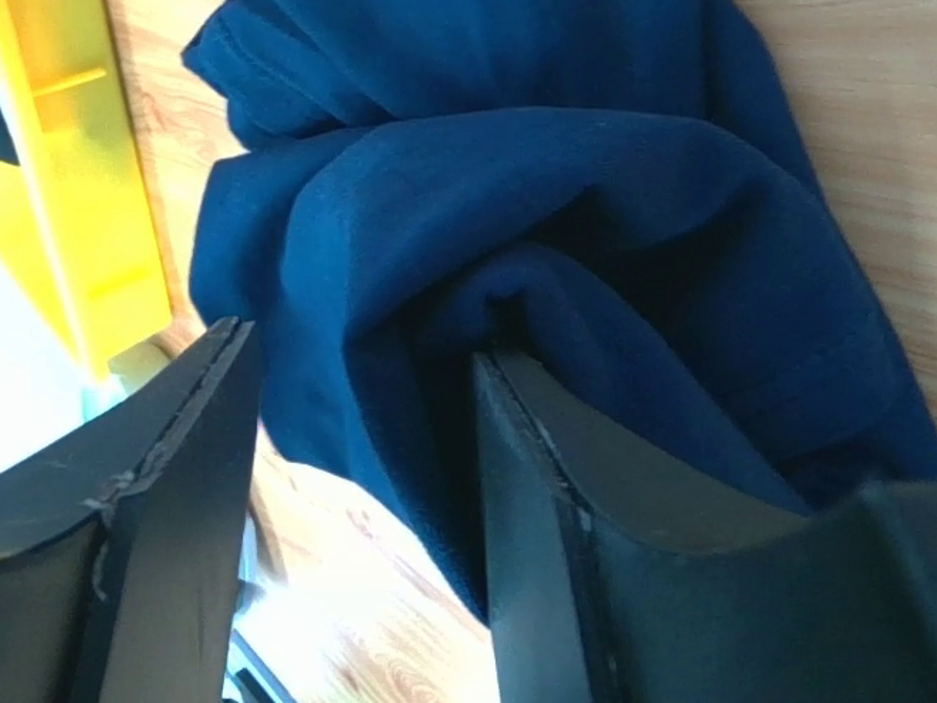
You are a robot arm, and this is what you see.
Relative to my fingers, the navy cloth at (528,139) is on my right.
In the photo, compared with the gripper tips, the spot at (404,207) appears higher.
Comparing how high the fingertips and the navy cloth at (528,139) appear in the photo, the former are lower.
